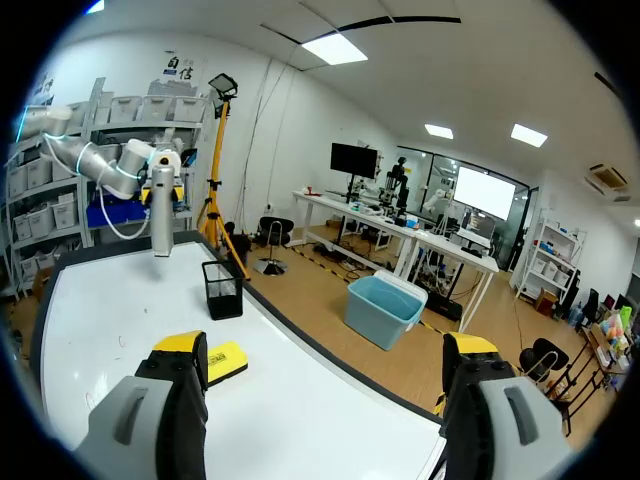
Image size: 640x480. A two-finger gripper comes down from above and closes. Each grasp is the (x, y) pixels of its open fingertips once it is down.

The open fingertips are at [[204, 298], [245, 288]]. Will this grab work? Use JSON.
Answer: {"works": true}

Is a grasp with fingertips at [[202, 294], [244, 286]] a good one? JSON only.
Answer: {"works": true}

